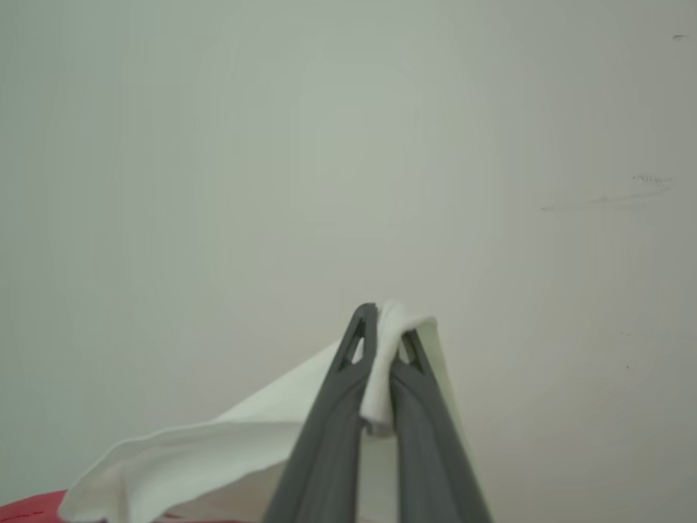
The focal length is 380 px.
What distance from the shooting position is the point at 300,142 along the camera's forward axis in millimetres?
359

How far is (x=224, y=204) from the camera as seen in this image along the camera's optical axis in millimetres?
390

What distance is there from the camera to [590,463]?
321mm

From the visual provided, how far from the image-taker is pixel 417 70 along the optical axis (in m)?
0.328

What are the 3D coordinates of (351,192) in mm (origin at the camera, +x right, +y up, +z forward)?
(2, 64, 354)

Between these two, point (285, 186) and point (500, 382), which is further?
point (285, 186)

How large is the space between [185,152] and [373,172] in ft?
0.630

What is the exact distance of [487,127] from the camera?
0.317 metres

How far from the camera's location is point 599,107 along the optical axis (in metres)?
0.295

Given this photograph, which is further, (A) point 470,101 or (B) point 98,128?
(B) point 98,128

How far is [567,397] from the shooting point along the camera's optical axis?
0.317 metres

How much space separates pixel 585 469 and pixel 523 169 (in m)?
0.280

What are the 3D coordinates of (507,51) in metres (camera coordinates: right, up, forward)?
(0.136, 0.181, 0.311)

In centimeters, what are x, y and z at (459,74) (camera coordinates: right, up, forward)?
(9.7, 16.4, 32.1)

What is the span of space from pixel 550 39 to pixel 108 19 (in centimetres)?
43.2

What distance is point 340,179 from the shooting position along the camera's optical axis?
355 millimetres

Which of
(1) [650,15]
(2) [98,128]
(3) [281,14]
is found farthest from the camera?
(2) [98,128]

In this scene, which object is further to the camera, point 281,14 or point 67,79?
point 67,79

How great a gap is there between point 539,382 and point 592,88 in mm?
258

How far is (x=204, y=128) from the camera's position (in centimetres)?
38.1

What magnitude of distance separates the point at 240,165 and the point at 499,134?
244 mm

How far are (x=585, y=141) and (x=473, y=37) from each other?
13.2cm

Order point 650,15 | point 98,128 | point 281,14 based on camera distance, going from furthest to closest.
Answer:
point 98,128 → point 281,14 → point 650,15
